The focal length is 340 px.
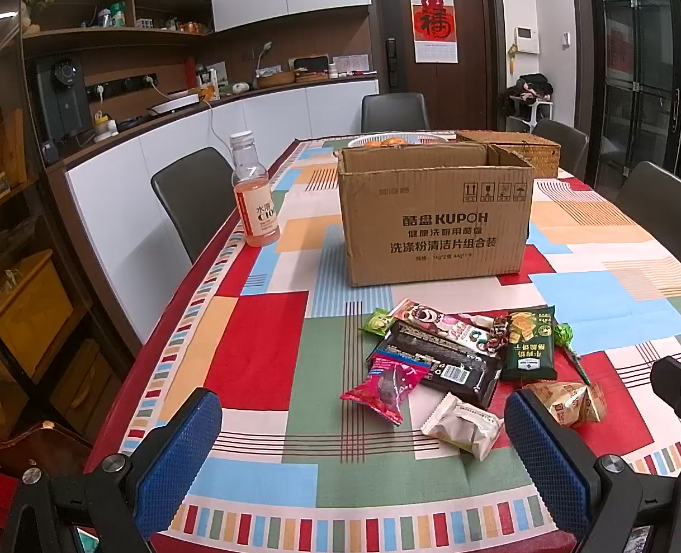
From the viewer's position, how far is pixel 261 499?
0.23 m

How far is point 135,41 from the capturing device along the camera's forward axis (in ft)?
4.22

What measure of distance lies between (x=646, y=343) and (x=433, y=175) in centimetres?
33.0

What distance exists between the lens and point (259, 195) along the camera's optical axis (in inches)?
21.37

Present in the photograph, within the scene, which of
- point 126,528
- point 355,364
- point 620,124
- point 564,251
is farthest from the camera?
point 620,124

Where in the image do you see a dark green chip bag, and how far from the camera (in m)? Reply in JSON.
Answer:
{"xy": [529, 344], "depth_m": 0.288}

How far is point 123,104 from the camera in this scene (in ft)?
4.58

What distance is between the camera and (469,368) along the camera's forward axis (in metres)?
0.29

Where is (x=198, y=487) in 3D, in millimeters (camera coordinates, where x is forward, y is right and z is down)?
(237, -126, 178)

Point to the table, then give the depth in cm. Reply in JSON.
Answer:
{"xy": [255, 518], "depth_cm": 21.3}

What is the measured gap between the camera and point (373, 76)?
196.0cm

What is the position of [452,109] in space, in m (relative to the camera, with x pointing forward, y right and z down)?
(2.410, 0.869, -1.341)

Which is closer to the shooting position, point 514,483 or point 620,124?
point 514,483

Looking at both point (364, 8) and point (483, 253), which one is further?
point (364, 8)

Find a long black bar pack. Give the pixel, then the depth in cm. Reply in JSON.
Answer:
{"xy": [443, 364], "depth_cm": 30.3}

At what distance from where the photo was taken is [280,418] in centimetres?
29.3

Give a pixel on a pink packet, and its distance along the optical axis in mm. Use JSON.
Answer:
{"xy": [387, 386], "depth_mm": 279}

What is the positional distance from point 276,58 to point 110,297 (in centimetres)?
200.8

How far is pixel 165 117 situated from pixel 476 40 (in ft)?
7.47

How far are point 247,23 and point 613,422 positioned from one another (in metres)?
2.48

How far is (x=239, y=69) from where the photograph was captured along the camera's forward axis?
2.13 meters
